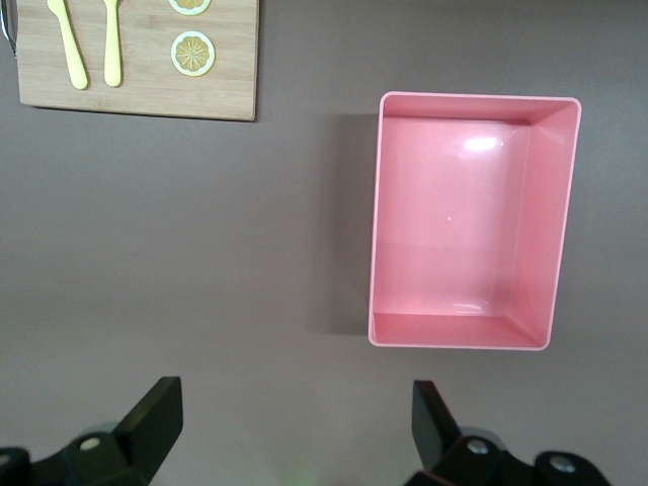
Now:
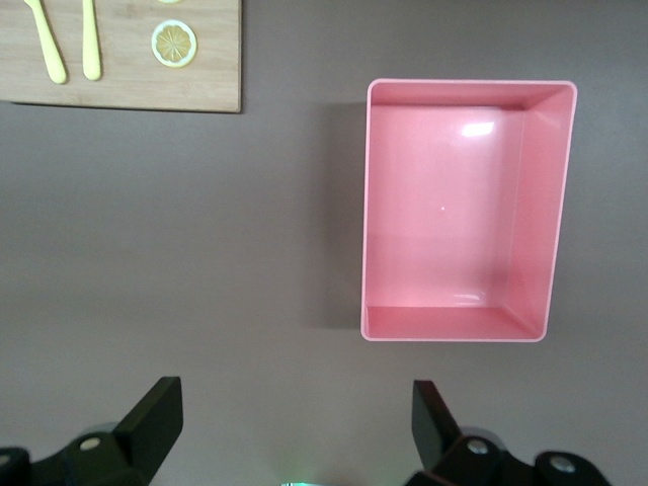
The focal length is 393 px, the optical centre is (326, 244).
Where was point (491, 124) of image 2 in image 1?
[497, 137]
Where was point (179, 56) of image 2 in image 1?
[197, 65]
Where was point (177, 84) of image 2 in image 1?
[194, 92]
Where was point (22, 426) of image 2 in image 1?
[27, 426]
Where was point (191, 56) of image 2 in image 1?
[209, 65]
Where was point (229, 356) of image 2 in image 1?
[235, 360]
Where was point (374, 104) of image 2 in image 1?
[385, 116]
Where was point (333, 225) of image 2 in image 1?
[342, 232]
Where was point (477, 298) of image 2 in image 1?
[482, 307]
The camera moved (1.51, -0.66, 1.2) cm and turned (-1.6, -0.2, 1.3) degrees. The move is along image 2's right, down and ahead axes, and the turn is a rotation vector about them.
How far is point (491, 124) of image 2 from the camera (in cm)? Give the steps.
Same point in image 1: (497, 137)
Lens distortion: small
Without the rotation = (497, 137) rotated by (1.6, 0.2, -1.3) degrees = (497, 121)
Shift in x = 497 − 491 = 6 px, too small to triangulate
Depth by eye ≈ 54.7 cm
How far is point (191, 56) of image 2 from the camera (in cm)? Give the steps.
Same point in image 1: (209, 65)
Lens distortion: small
Without the rotation = (209, 65) rotated by (1.6, 0.2, -1.3) degrees = (205, 55)
Shift in x = 205 − 191 = 14 px
Pixels from centre = 205 − 326 = -121 px
Depth = (focal length × move right − pixels from centre × move ahead) ÷ shift = (393 × 1.51 − (-121) × 1.2) ÷ 14 = (593.43 − (-145.2)) ÷ 14 = 738.63 ÷ 14 = 52.8 cm
